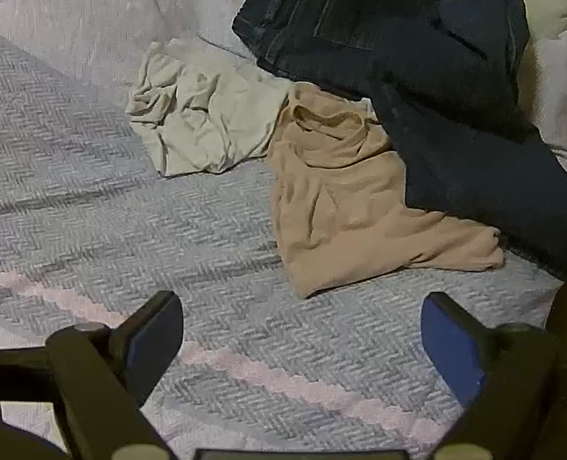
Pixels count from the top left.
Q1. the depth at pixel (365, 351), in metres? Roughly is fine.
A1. Its depth is about 0.51 m.

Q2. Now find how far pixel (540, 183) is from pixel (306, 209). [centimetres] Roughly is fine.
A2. I get 27 cm.

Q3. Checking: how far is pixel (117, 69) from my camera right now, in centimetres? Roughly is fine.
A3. 74 cm, roughly.

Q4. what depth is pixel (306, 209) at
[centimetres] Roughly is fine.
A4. About 62 cm from the camera.

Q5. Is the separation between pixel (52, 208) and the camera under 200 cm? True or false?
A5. True

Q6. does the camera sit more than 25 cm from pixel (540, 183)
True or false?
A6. True

